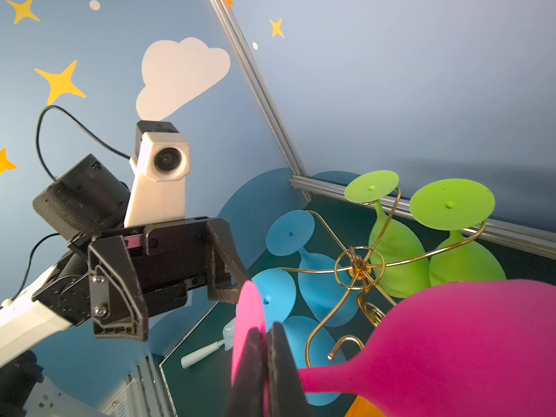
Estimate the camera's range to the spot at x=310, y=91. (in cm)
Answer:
70.5 centimetres
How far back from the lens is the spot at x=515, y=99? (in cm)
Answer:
42.0 centimetres
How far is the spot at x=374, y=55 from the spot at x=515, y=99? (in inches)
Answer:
9.2 inches
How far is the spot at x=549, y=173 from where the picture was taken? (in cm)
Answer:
46.2 centimetres
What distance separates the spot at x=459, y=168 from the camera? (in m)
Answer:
0.564 metres
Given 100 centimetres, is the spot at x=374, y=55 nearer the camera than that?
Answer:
Yes
